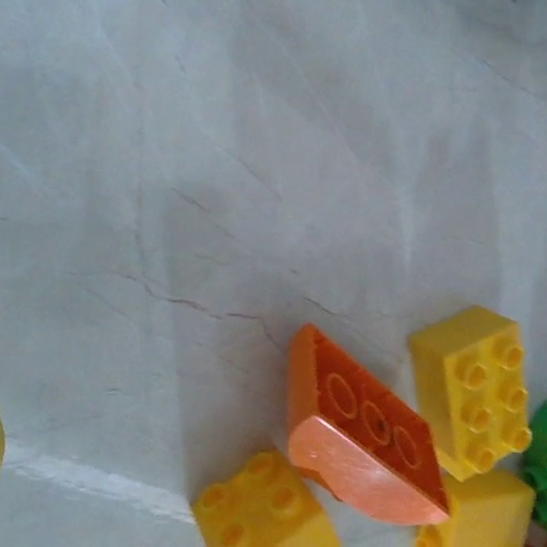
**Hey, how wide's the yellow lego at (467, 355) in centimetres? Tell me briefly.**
Probably around 3.6 cm.

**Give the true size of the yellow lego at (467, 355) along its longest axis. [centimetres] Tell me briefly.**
Around 5.1 cm long.

